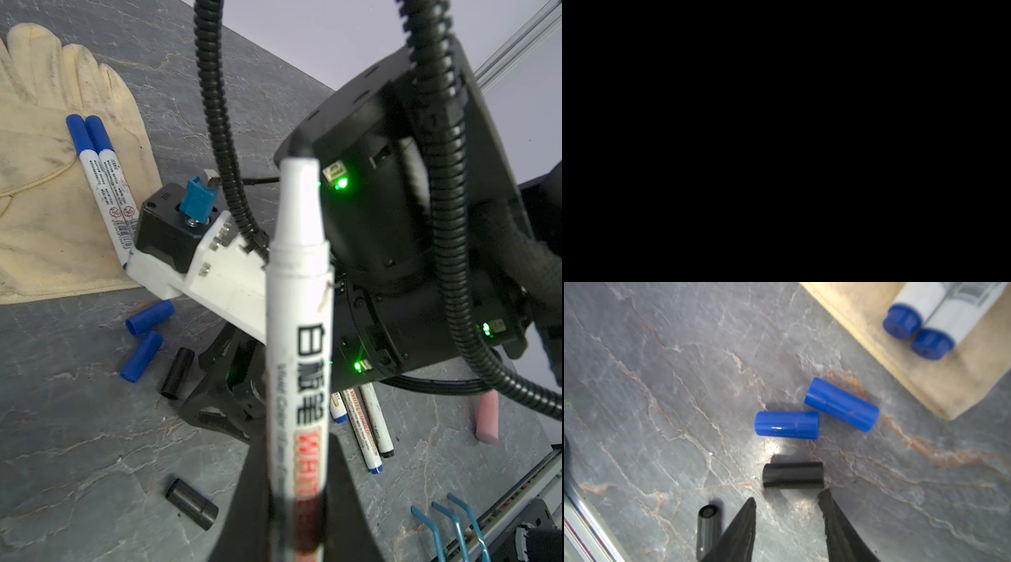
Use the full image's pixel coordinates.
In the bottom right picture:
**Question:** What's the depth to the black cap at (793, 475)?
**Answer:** Maybe 4 inches.

